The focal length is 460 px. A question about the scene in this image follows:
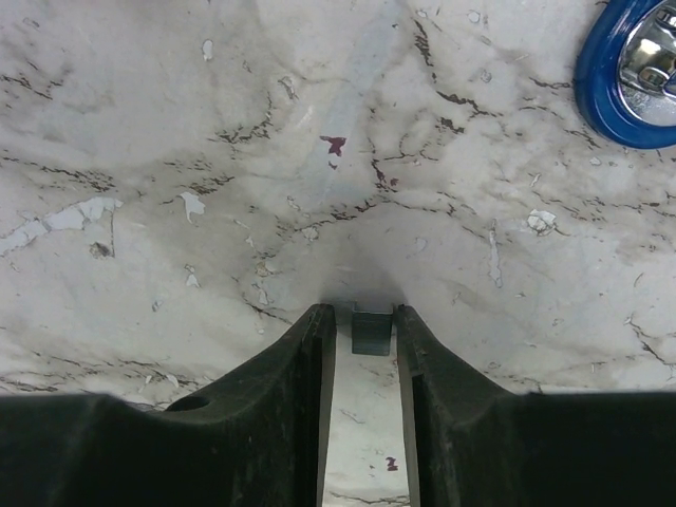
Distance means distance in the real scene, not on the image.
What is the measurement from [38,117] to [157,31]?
44mm

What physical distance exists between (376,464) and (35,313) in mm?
142

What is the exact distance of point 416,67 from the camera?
0.364 ft

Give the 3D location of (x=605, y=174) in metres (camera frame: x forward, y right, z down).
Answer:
(0.117, 0.072, -0.021)

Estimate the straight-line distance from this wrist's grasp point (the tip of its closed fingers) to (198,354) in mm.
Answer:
65

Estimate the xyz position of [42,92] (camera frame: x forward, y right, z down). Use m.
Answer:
(0.128, -0.077, -0.043)

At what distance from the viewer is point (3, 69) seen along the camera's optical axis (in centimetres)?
12.6

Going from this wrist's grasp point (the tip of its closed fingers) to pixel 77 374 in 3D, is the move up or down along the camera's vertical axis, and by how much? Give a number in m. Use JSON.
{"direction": "down", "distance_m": 0.027}

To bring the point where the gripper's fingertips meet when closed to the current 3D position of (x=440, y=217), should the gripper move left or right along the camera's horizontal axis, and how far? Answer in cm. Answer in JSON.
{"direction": "right", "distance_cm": 2.1}

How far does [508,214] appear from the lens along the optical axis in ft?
0.42

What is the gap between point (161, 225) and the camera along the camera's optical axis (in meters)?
0.14

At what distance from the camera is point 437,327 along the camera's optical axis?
0.15m

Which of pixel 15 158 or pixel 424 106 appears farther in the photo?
pixel 15 158

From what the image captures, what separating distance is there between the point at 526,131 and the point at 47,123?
12.9cm

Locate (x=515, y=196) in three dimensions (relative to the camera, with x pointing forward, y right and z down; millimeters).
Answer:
(124, 50, -16)

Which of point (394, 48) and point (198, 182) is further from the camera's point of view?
point (198, 182)

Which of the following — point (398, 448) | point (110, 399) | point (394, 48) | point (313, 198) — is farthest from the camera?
point (398, 448)

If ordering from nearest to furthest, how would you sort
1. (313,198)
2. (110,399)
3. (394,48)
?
(110,399) < (394,48) < (313,198)

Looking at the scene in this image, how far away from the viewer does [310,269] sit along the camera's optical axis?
14.6 centimetres

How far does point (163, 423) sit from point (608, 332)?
145 millimetres

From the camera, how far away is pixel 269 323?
0.16 meters

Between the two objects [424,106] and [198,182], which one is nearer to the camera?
[424,106]

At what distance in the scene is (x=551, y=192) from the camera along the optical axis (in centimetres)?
12.2

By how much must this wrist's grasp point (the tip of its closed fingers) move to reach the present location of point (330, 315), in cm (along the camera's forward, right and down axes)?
(-1.1, -1.1, -0.1)

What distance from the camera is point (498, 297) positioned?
0.14 meters

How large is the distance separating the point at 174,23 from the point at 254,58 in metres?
0.02
